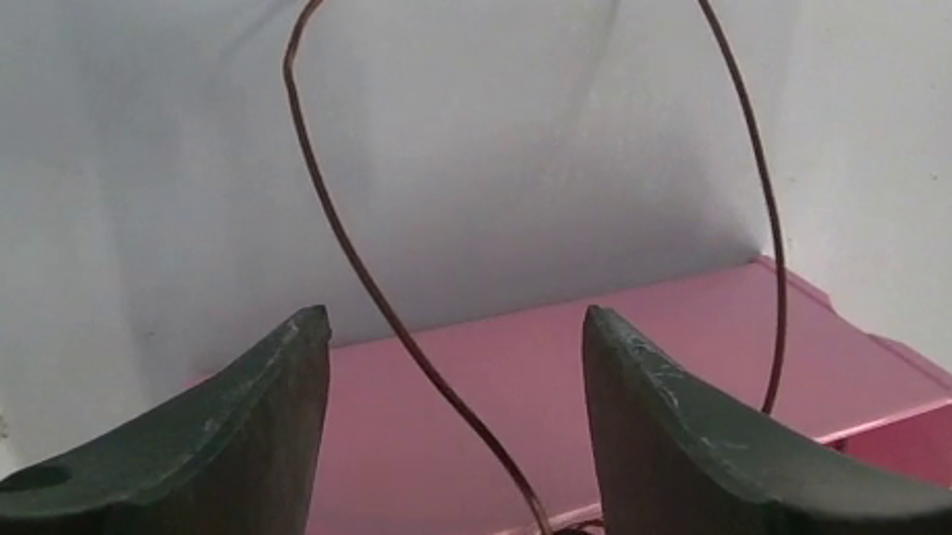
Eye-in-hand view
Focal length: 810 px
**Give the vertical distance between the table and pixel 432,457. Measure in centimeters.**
It's 5.0 centimeters up.

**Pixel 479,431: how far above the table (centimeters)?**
Its height is 4.6 centimeters.

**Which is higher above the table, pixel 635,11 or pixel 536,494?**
It's pixel 536,494.

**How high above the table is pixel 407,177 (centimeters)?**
Its height is 0.0 centimeters.

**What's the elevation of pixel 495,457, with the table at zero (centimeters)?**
It's 5.4 centimeters up.

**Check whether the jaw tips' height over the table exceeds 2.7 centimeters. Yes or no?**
yes

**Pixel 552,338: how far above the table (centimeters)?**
Its height is 1.7 centimeters.

